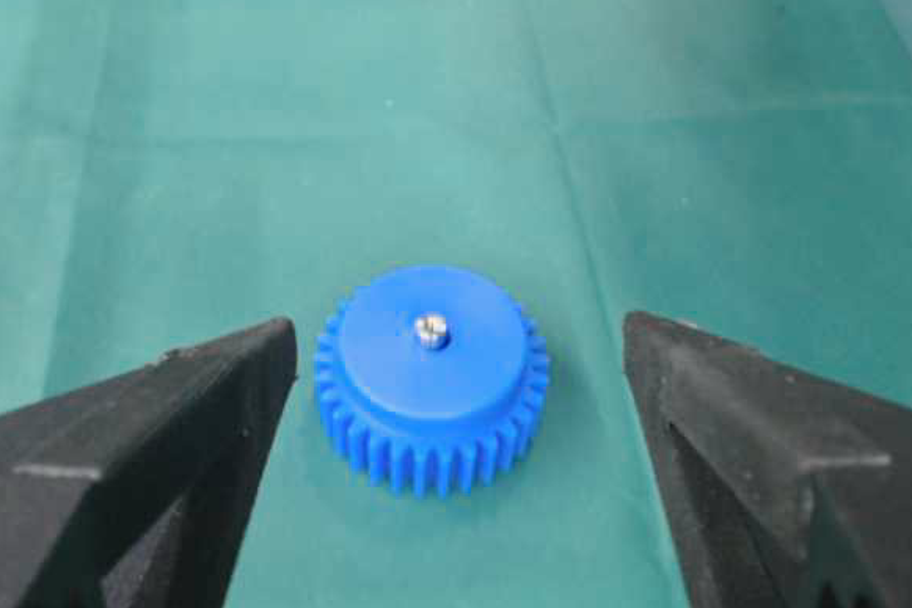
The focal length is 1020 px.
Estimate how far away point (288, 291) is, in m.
0.466
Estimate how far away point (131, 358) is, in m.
0.438
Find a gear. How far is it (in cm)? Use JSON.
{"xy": [430, 363], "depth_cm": 38.2}
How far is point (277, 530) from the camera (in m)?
0.387
